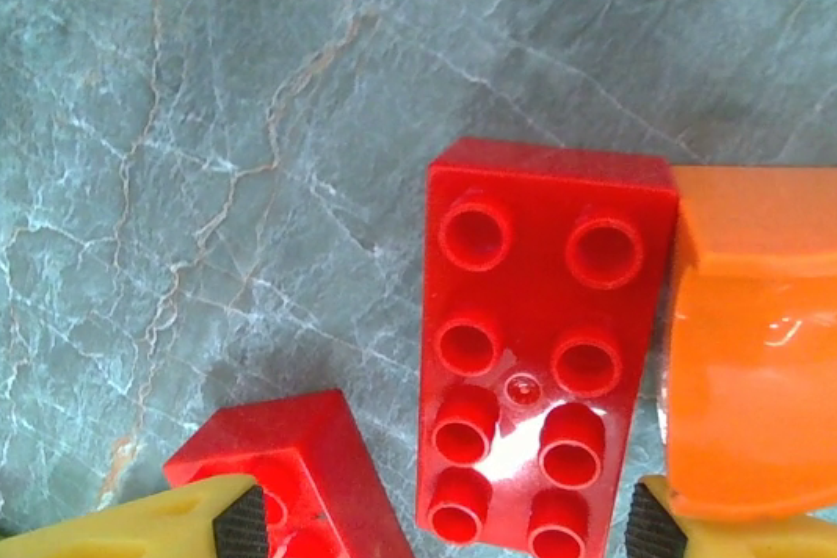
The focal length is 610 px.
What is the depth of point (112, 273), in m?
0.12
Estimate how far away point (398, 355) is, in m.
0.12
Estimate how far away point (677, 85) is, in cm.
8.6
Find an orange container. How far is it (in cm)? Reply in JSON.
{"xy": [801, 402], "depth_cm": 7.1}
